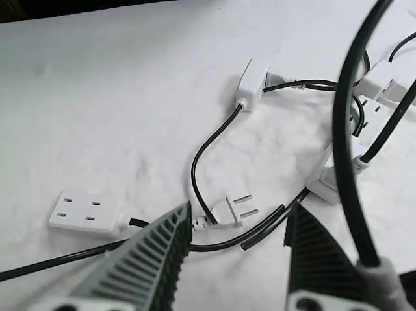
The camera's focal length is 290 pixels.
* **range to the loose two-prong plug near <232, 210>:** 227mm.
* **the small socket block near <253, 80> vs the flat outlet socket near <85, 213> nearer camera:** The flat outlet socket.
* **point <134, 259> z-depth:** 90mm.
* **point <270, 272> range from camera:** 204mm.
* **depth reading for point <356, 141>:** 237mm.
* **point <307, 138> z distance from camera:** 270mm.
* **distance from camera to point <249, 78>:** 286mm.
